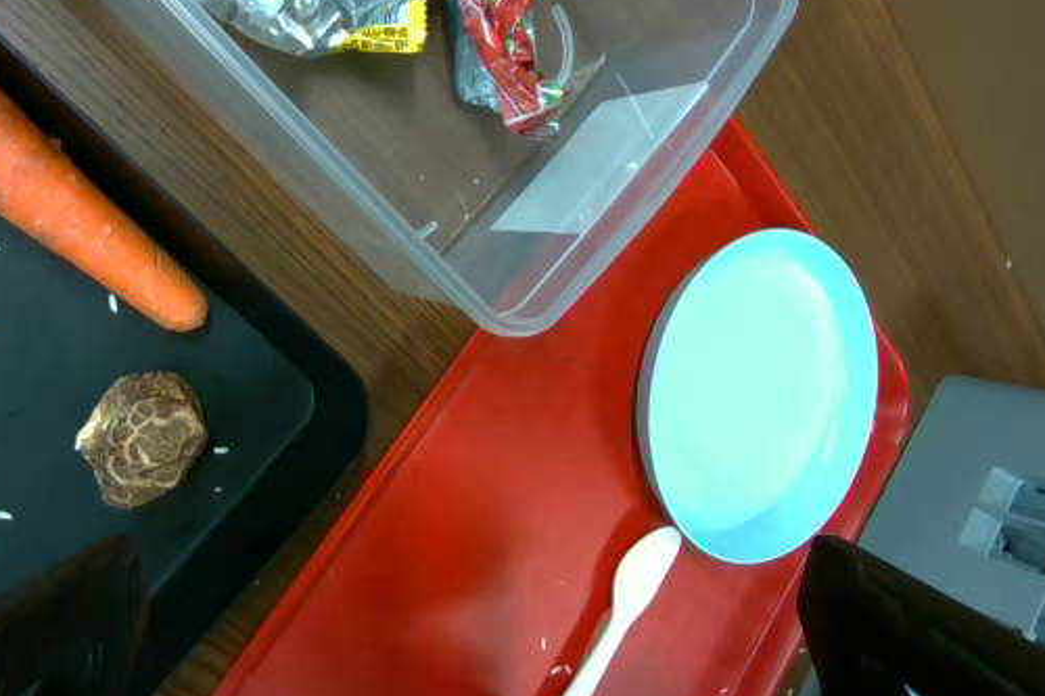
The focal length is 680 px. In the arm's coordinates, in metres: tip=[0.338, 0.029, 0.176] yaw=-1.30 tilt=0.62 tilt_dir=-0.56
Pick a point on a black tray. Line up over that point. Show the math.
Black tray: at (9, 389)
Where the gripper would land: (248, 392)
Gap right in the picture ≈ -0.077 m
Gap up in the picture ≈ 0.005 m
Picture right, in the arm's axes = (cos(yaw), sin(yaw)) = (cos(-1.30), sin(-1.30)) = (0.267, -0.964)
Picture up, in the arm's axes = (-sin(yaw), cos(yaw)) = (0.964, 0.267)
Move = gap right × picture right + gap up × picture up = -0.077 × (0.267, -0.964) + 0.005 × (0.964, 0.267) = (-0.016, 0.076) m
New position = tip + move = (0.338, 0.029) + (-0.016, 0.076) = (0.322, 0.105) m
Length of the move = √((-0.016)² + 0.076²) = 0.078 m
Lined up already (within 0.02 m)? 0.078 ≥ 0.02, so no
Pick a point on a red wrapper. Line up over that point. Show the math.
Red wrapper: at (529, 107)
Where the gripper would land: (248, 392)
Gap right in the picture ≈ 0.107 m
Gap up in the picture ≈ 0.116 m
Picture right, in the arm's axes = (cos(yaw), sin(yaw)) = (cos(-1.30), sin(-1.30)) = (0.267, -0.964)
Picture up, in the arm's axes = (-sin(yaw), cos(yaw)) = (0.964, 0.267)
Move = gap right × picture right + gap up × picture up = 0.107 × (0.267, -0.964) + 0.116 × (0.964, 0.267) = (0.140, -0.072) m
New position = tip + move = (0.338, 0.029) + (0.140, -0.072) = (0.478, -0.043) m
Length of the move = √(0.140² + (-0.072)²) = 0.157 m
Lined up already (within 0.02 m)? 0.157 ≥ 0.02, so no
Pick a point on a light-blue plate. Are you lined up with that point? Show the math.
Light-blue plate: at (757, 379)
Where the gripper would land: (248, 392)
Gap right in the picture ≈ 0.283 m
Gap up in the picture ≈ -0.008 m
Picture right, in the arm's axes = (cos(yaw), sin(yaw)) = (cos(-1.30), sin(-1.30)) = (0.267, -0.964)
Picture up, in the arm's axes = (-sin(yaw), cos(yaw)) = (0.964, 0.267)
Move = gap right × picture right + gap up × picture up = 0.283 × (0.267, -0.964) + (-0.008) × (0.964, 0.267) = (0.068, -0.275) m
New position = tip + move = (0.338, 0.029) + (0.068, -0.275) = (0.406, -0.246) m
Length of the move = √(0.068² + (-0.275)²) = 0.283 m
Lined up (within 0.02 m)? 0.283 ≥ 0.02, so no
